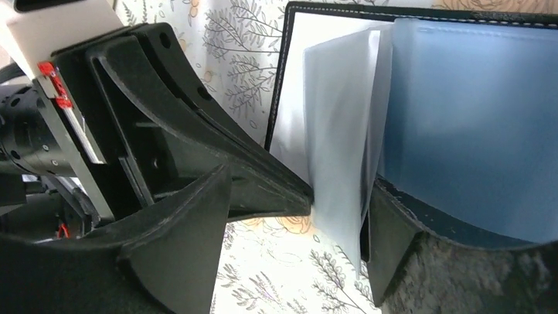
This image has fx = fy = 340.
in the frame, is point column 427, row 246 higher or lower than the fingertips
lower

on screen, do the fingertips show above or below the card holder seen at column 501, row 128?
below

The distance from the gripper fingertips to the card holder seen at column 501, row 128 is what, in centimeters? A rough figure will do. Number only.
8

